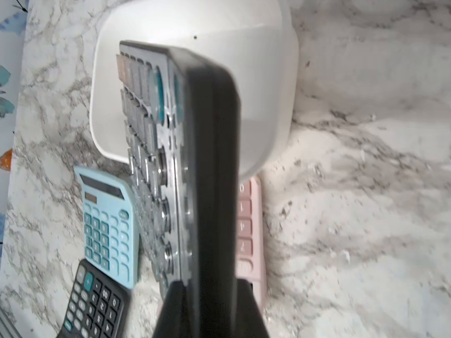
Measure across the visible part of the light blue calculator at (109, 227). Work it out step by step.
True size: about 14.8 cm
Edges: (103, 172), (116, 281)
Size in the image = sqrt((116 - 103)^2 + (281 - 172)^2) = 110 px
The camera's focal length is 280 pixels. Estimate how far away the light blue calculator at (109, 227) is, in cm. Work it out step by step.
Depth = focal length * true size / size in the image = 280 * 14.8 / 110 = 37.7 cm
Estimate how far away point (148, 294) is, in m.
0.364
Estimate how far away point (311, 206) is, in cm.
24.7
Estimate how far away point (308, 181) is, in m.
0.249
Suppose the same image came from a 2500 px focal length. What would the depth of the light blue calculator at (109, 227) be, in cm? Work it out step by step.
Depth = focal length * true size / size in the image = 2500 * 14.8 / 110 = 336.4 cm
